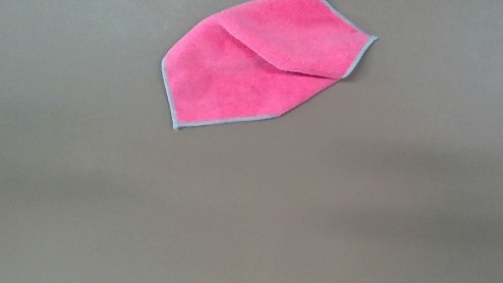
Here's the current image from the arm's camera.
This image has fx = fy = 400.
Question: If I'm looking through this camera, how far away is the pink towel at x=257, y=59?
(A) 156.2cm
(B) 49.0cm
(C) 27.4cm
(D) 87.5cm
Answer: B

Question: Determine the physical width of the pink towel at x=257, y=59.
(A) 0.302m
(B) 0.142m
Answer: B

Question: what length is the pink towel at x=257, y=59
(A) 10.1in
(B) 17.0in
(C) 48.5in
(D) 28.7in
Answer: A

